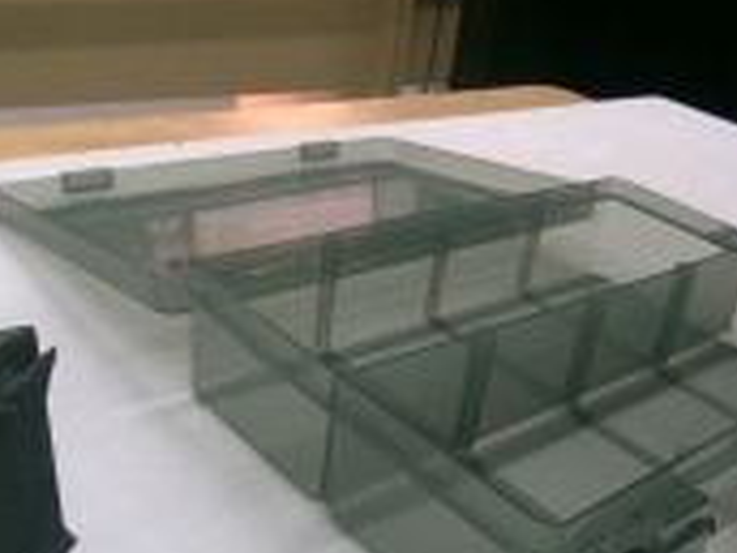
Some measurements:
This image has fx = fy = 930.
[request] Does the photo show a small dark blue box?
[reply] No
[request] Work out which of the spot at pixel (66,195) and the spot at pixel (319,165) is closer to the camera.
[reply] The spot at pixel (66,195)
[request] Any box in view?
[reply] Yes
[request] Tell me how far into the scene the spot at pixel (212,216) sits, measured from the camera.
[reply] Around 38.1 centimetres
